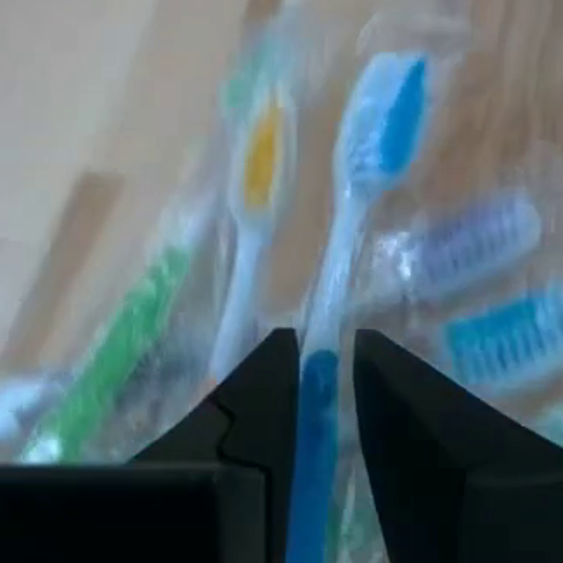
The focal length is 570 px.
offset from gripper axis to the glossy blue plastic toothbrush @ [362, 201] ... Right by 0.5 inches, then up by 0.7 inches.
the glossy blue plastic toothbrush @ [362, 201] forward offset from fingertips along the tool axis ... 1.6 inches.
